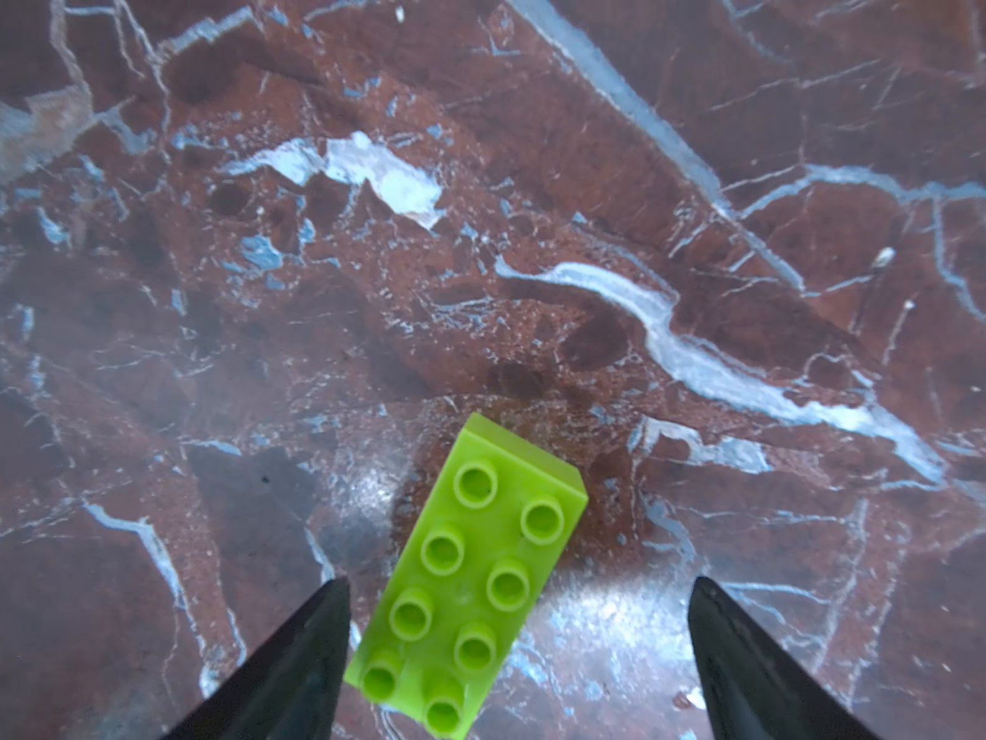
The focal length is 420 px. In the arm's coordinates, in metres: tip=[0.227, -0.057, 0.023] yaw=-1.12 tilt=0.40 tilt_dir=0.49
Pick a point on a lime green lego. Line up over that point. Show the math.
Lime green lego: pixel (509, 499)
Going straight down, the gripper lands at: (514, 608)
Gap right in the image ≈ -0.001 m
Gap up in the image ≈ 0.025 m
Image right, in the arm's axes = (cos(yaw), sin(yaw)) = (cos(-1.12), sin(-1.12)) = (0.436, -0.900)
Image up, in the arm's axes = (-sin(yaw), cos(yaw)) = (0.900, 0.436)
Move = gap right × image right + gap up × image up = -0.001 × (0.436, -0.900) + 0.025 × (0.900, 0.436) = (0.022, 0.012) m
Target = tip + move = (0.227, -0.057) + (0.022, 0.012) = (0.249, -0.045) m
Length of the move = √(0.022² + 0.012²) = 0.025 m
Lined up before the move (within 0.02 m)? 0.025 ≥ 0.02, so no
